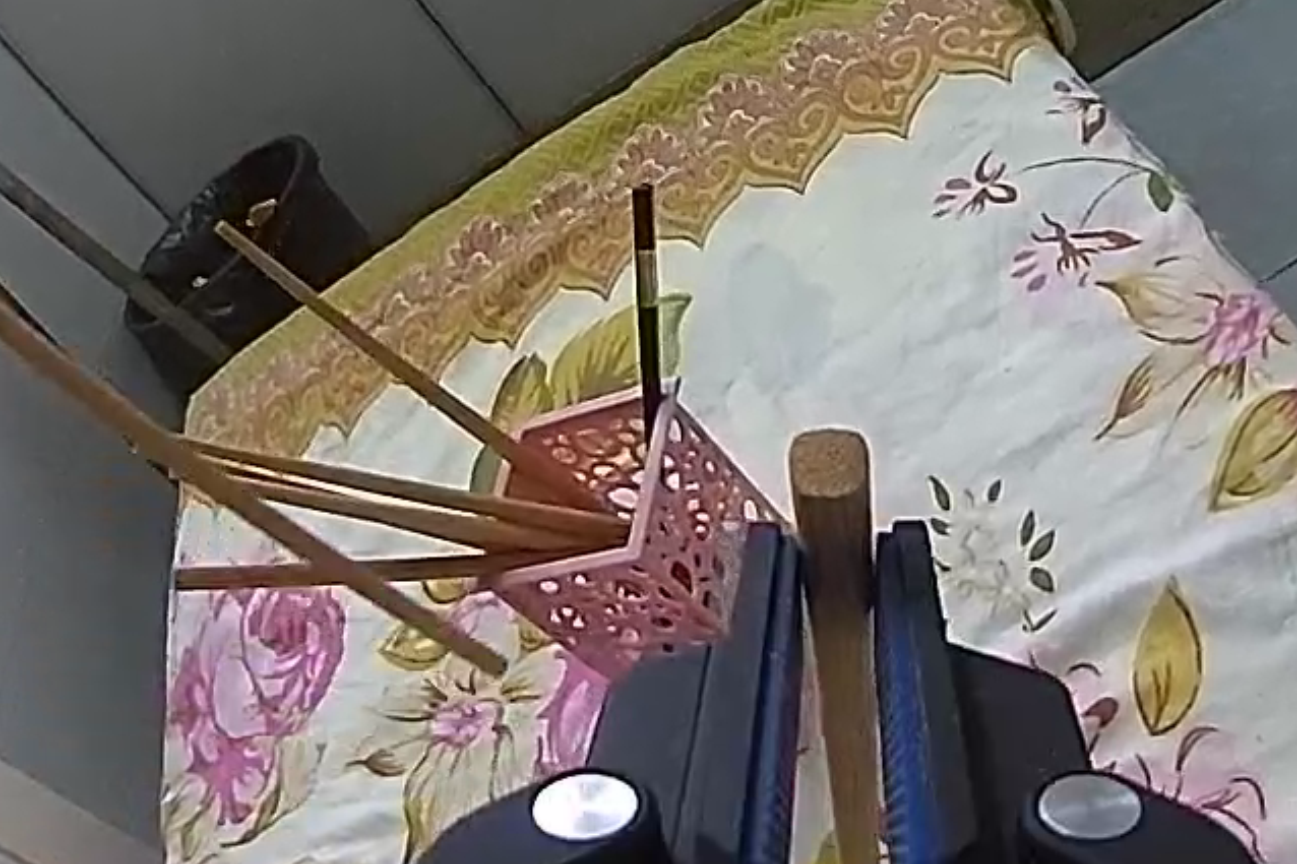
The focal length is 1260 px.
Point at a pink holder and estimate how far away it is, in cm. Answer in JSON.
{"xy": [661, 588], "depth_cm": 40.2}
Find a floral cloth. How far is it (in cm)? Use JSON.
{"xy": [921, 240], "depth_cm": 57.7}
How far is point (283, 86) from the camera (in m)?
1.244
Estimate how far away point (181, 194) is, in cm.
127.1
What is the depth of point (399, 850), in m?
0.465
